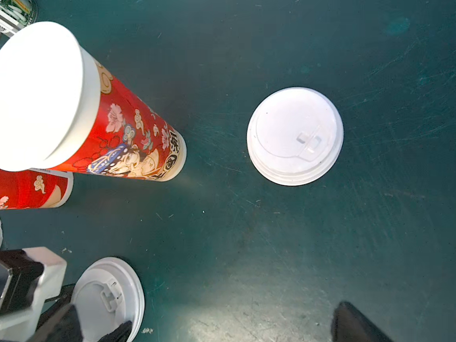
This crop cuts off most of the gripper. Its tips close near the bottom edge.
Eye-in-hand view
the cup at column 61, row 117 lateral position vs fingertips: 0.08 m to the left
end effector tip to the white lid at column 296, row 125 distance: 0.21 m
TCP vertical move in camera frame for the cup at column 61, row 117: Up
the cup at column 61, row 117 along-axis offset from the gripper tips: 0.09 m
